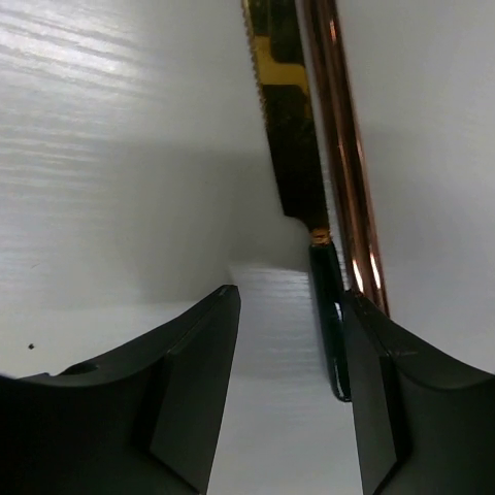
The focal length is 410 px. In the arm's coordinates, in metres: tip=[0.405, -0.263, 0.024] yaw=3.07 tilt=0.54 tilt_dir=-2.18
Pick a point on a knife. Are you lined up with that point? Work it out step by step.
Knife: at (273, 30)
Going straight down, the gripper lands at: (282, 286)
Gap right in the image ~ -0.002 m
Gap up in the image ~ 0.087 m
Image right, in the arm's axes = (cos(yaw), sin(yaw)) = (cos(3.07), sin(3.07)) = (-0.997, 0.072)
Image up, in the arm's axes = (-sin(yaw), cos(yaw)) = (-0.072, -0.997)
Move = gap right * image right + gap up * image up = -0.002 * (-0.997, 0.072) + 0.087 * (-0.072, -0.997) = (-0.004, -0.087) m
New position = tip + move = (0.405, -0.263) + (-0.004, -0.087) = (0.401, -0.350) m
Length of the move = sqrt((-0.004)**2 + (-0.087)**2) = 0.087 m
Lined up (within 0.02 m)? 0.087 >= 0.02, so no
